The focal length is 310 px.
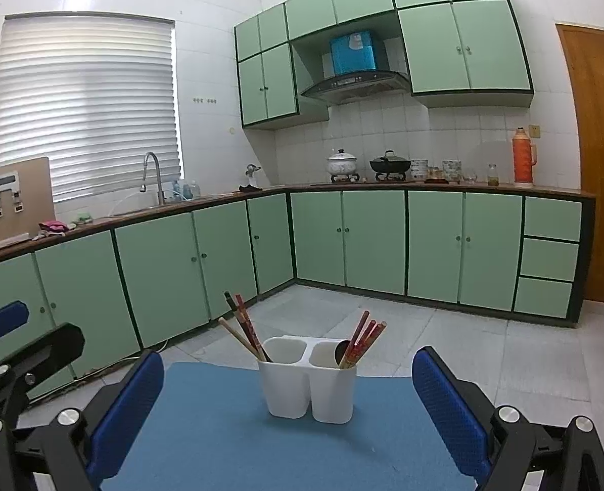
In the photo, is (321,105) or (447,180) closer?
(447,180)

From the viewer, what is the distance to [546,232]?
1.312 metres

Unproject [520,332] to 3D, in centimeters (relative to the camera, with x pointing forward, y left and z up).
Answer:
(138.4, -124.5, -47.1)

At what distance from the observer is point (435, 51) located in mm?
1503

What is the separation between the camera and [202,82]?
2224mm

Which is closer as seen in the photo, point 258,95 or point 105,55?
point 105,55

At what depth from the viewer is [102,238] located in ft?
4.195

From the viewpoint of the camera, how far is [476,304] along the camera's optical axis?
165.9 centimetres

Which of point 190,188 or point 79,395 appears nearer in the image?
point 79,395

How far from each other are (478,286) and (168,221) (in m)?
1.816

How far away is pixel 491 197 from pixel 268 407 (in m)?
1.598

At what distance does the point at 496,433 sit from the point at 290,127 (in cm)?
301.3

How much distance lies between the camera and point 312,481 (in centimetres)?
32.2

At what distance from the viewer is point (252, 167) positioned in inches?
103.02

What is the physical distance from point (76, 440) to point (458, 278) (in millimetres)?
1941

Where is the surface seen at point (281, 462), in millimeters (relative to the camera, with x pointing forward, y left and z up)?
(358, 25, -303)

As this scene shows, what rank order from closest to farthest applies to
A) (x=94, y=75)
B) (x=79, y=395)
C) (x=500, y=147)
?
1. (x=79, y=395)
2. (x=94, y=75)
3. (x=500, y=147)

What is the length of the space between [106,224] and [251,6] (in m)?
2.707

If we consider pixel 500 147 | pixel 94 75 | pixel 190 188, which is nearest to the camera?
pixel 94 75

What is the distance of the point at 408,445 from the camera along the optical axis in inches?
14.32

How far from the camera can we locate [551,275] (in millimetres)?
1328

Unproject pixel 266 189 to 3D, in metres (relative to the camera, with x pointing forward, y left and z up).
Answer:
(2.279, 0.264, 0.418)

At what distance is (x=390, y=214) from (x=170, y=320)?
4.815 ft
